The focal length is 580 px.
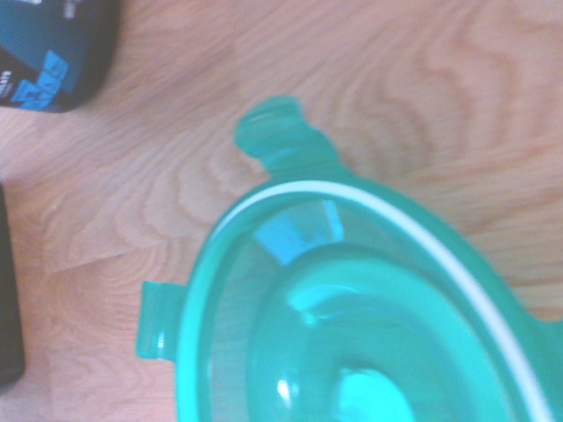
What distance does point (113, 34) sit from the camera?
32.0cm

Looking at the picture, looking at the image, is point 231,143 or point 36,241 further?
point 36,241

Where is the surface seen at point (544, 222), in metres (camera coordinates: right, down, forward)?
(0.069, 0.003, 0.154)

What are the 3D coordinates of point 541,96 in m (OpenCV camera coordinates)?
(0.068, -0.030, 0.153)

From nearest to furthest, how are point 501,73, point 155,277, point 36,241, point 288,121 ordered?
point 501,73 < point 288,121 < point 155,277 < point 36,241

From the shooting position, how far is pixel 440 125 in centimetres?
17.5

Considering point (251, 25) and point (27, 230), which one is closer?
point (251, 25)

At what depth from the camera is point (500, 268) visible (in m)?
0.163

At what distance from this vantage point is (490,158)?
16.4 cm

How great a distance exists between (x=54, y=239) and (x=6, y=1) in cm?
16.8

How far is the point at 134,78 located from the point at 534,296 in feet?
0.759

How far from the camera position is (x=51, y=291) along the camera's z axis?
404 millimetres

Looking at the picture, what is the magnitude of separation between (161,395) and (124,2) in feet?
0.690

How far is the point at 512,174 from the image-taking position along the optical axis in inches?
6.27

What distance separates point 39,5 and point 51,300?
0.202 m

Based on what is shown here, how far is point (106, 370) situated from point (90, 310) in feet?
0.125

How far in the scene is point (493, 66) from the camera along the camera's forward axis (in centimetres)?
16.2

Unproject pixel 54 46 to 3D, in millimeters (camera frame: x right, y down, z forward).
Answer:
(-120, -88, 307)

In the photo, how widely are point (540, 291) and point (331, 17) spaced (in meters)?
0.115

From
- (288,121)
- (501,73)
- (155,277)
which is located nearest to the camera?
(501,73)

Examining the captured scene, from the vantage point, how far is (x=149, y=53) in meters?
0.297

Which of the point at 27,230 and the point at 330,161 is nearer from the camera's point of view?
the point at 330,161

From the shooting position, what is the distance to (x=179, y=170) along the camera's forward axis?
0.281 meters
